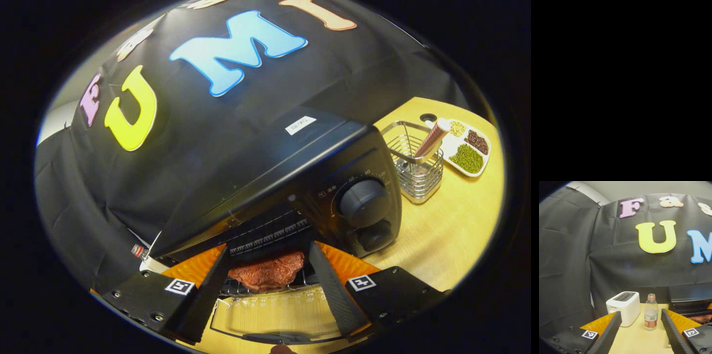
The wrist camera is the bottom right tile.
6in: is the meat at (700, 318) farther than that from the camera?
yes
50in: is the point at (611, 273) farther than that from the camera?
no
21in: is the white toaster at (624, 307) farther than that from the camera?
no
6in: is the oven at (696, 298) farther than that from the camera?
yes
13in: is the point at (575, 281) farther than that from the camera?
yes
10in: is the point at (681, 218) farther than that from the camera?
yes
